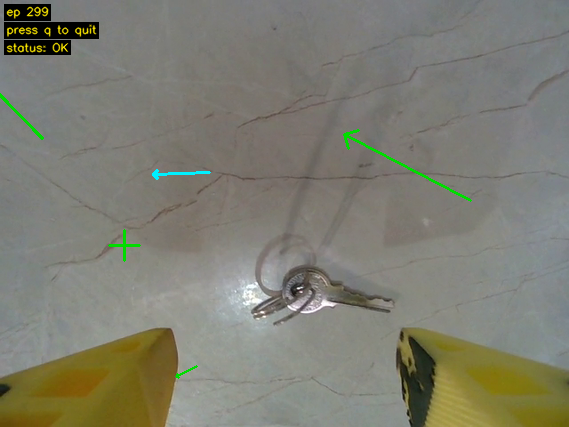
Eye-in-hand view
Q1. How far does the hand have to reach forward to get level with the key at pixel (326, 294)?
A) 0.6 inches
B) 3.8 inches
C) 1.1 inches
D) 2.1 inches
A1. C

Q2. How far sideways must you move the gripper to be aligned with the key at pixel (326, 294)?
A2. right 0.6 inches

